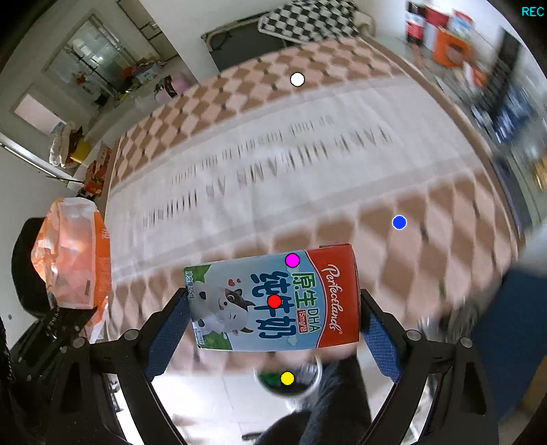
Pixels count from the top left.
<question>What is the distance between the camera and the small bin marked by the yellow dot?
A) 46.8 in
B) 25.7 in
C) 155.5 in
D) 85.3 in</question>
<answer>B</answer>
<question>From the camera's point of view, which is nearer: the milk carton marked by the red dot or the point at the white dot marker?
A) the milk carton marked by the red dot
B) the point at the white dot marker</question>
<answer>A</answer>
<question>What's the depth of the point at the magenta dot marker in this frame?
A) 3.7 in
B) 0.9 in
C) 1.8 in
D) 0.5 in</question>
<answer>A</answer>
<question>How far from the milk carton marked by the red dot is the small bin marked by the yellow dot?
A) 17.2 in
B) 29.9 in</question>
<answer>B</answer>
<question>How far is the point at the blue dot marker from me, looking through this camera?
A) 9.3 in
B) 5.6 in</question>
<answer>A</answer>
